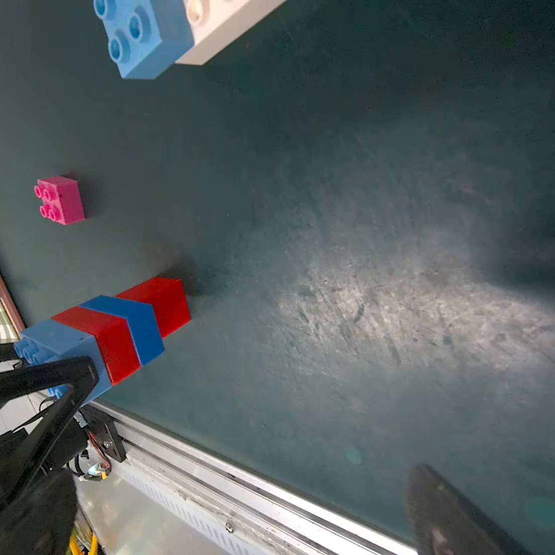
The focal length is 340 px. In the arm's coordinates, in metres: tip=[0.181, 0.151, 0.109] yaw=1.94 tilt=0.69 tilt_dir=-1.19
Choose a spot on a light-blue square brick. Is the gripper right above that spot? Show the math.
Light-blue square brick: pixel (142, 37)
Going straight down, the gripper lands at: (367, 329)
Offset right in the image ≈ -0.094 m
Offset up in the image ≈ 0.114 m
Image right, in the arm's axes = (cos(yaw), sin(yaw)) = (cos(1.94), sin(1.94)) = (-0.361, 0.933)
Image up, in the arm's axes = (-sin(yaw), cos(yaw)) = (-0.933, -0.361)
Move = offset right × image right + offset up × image up = -0.094 × (-0.361, 0.933) + 0.114 × (-0.933, -0.361) = (-0.072, -0.129) m
Goal = tip + move = (0.181, 0.151) + (-0.072, -0.129) = (0.109, 0.022) m
Length of the move = √((-0.072)² + (-0.129)²) = 0.148 m
Lined up (within 0.02 m)? 0.148 ≥ 0.02, so no
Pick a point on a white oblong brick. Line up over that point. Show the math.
White oblong brick: pixel (223, 25)
Going straight down, the gripper lands at: (367, 329)
Offset right in the image ≈ -0.072 m
Offset up in the image ≈ 0.118 m
Image right, in the arm's axes = (cos(yaw), sin(yaw)) = (cos(1.94), sin(1.94)) = (-0.361, 0.933)
Image up, in the arm's axes = (-sin(yaw), cos(yaw)) = (-0.933, -0.361)
Move = offset right × image right + offset up × image up = -0.072 × (-0.361, 0.933) + 0.118 × (-0.933, -0.361) = (-0.084, -0.110) m
Goal = tip + move = (0.181, 0.151) + (-0.084, -0.110) = (0.097, 0.041) m
Length of the move = √((-0.084)² + (-0.110)²) = 0.138 m
Lined up already (within 0.02 m)? 0.138 ≥ 0.02, so no
